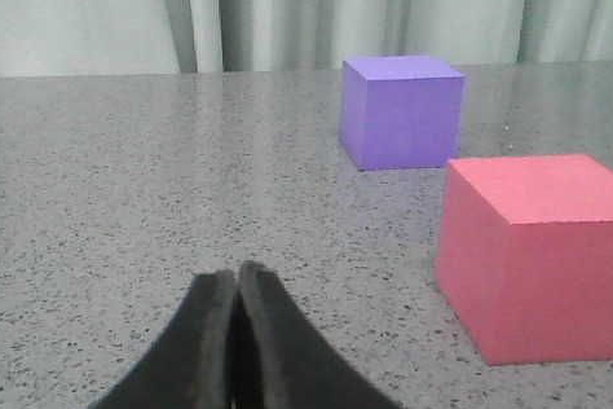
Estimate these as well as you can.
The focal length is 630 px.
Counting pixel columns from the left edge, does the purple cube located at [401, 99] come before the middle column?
No.

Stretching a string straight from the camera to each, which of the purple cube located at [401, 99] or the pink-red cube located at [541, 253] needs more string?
The purple cube.

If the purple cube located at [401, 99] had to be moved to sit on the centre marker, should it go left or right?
Left.

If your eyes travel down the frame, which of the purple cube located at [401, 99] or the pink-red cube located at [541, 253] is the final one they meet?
The pink-red cube.

